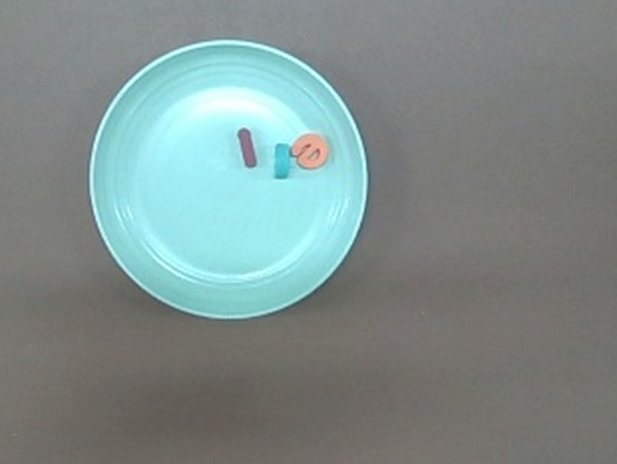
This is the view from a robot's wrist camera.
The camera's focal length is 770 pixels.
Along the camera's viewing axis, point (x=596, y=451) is 63 cm out.
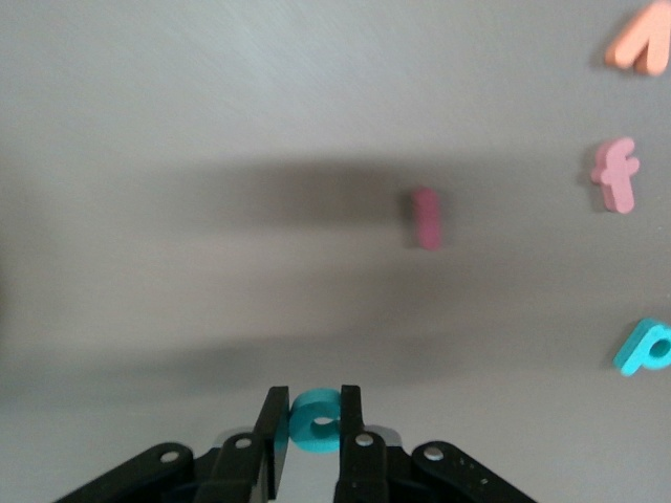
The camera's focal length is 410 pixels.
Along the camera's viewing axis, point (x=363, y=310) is 20 cm out.
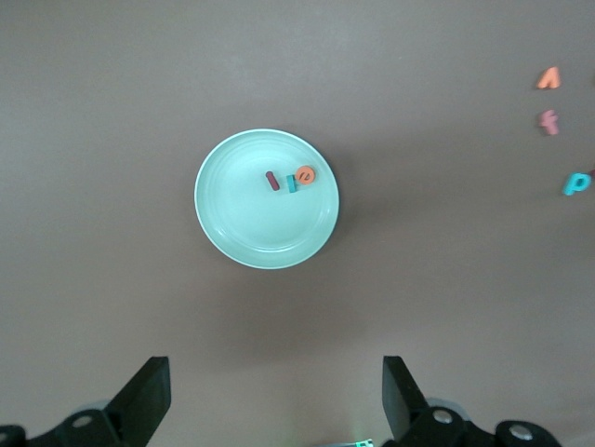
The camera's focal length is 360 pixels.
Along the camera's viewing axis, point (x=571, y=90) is 46 cm out.
